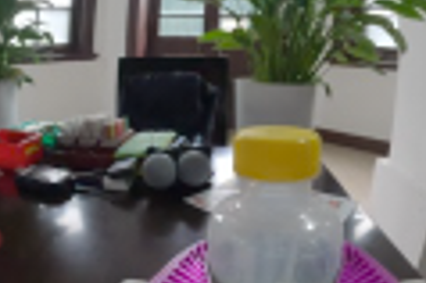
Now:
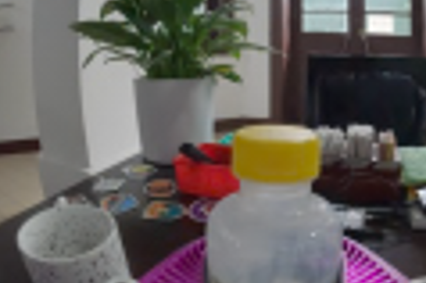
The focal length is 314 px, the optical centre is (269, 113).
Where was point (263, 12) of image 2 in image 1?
[120, 17]
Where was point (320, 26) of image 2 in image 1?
[176, 30]
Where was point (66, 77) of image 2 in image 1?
out of view
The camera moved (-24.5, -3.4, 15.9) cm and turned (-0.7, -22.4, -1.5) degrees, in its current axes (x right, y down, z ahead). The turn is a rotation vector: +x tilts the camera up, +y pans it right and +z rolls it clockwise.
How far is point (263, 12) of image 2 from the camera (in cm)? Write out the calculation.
Match in image 1: (120, 17)
Lens distortion: too large to triangulate
Estimated depth ≈ 335.5 cm
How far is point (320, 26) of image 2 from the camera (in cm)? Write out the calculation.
Match in image 1: (176, 30)
Lens distortion: too large to triangulate
Estimated depth ≈ 358.4 cm
